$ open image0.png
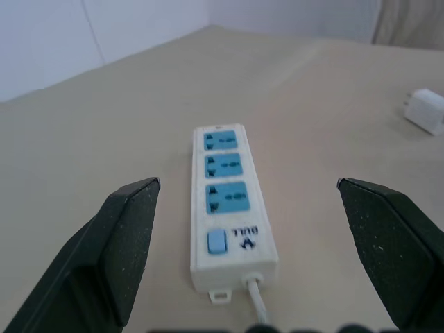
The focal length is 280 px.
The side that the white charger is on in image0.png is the right.
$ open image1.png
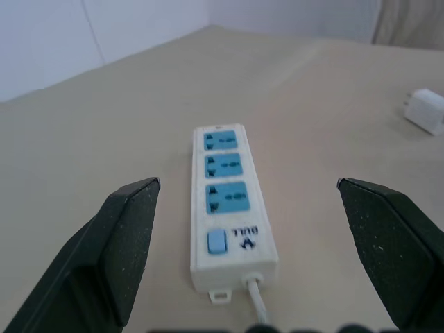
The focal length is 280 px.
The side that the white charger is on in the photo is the right.
